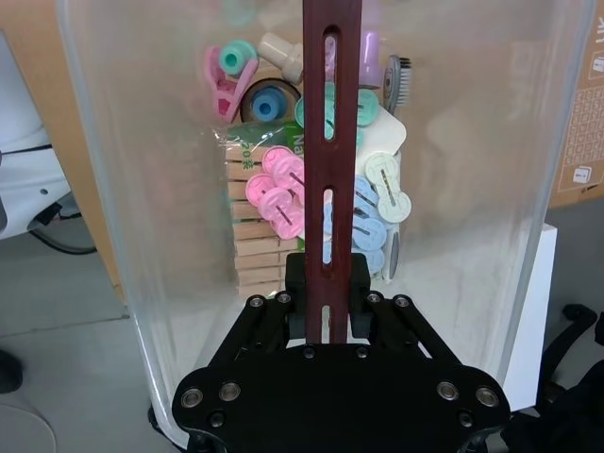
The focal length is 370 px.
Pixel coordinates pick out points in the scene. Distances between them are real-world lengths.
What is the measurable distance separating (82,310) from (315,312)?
1.00 m

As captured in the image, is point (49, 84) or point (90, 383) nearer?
point (49, 84)

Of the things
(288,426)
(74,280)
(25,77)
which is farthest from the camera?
(74,280)

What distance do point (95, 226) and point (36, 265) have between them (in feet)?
2.21

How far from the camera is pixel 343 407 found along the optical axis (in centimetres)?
10.3

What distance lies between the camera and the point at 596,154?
45.6cm

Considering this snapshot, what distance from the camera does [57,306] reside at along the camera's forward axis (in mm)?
945

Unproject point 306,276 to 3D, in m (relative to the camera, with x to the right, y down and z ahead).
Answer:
(0.002, 0.021, 0.159)

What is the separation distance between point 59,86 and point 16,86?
0.561 feet

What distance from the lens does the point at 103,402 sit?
108.3 centimetres

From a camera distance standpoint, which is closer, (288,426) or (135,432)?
(288,426)

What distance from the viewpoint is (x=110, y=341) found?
100.6 centimetres

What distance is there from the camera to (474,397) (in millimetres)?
105

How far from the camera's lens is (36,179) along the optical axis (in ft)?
1.60

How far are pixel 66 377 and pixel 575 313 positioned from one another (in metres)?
1.57

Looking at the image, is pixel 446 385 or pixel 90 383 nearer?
pixel 446 385

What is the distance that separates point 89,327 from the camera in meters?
0.98

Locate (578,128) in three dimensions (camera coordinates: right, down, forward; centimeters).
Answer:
(33.2, -11.7, 43.7)

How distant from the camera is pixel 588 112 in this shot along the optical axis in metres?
0.43

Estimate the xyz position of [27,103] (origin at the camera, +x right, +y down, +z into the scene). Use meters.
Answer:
(-0.337, -0.153, 0.452)

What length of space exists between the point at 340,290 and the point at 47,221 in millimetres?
689

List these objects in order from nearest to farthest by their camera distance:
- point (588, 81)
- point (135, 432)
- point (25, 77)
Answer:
1. point (25, 77)
2. point (588, 81)
3. point (135, 432)
